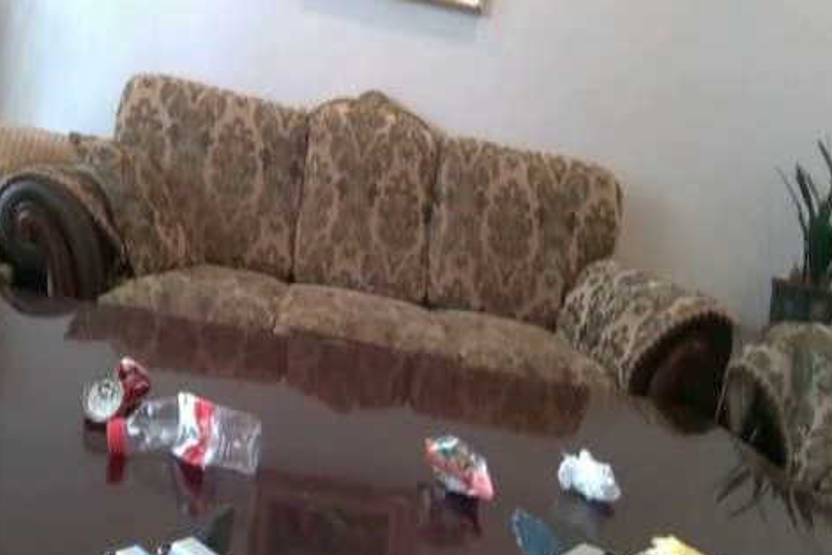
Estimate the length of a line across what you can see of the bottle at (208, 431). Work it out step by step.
True size ≈ 18.2 cm
Edge pixels: (122, 418), (260, 440)
Apparent size = √((260 − 122)² + (440 − 418)²) = 140 px
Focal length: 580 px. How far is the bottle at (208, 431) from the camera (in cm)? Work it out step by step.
Distance = focal length × true size ÷ apparent size = 580 × 18.2 ÷ 140 = 75.4 cm
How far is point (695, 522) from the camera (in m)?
0.83
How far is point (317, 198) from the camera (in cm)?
225.1
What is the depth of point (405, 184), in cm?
226.6
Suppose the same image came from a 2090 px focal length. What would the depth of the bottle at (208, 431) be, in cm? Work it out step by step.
Distance = focal length × true size ÷ apparent size = 2090 × 18.2 ÷ 140 = 271.7 cm
